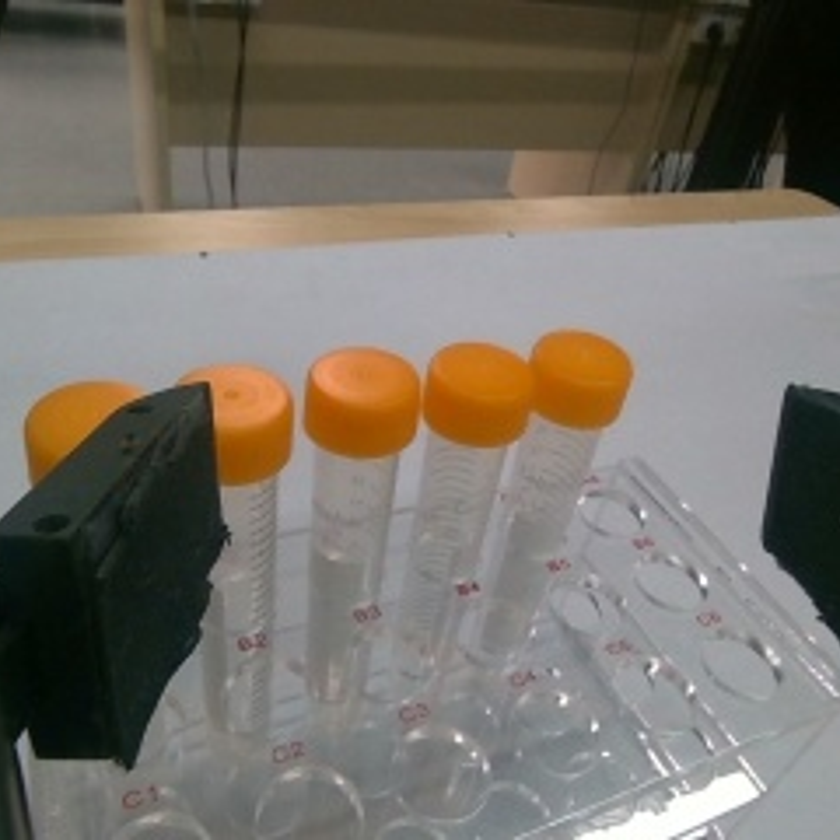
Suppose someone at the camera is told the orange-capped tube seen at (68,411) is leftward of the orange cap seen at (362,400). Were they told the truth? Yes.
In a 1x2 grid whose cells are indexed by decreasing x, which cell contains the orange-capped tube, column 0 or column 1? Column 1.
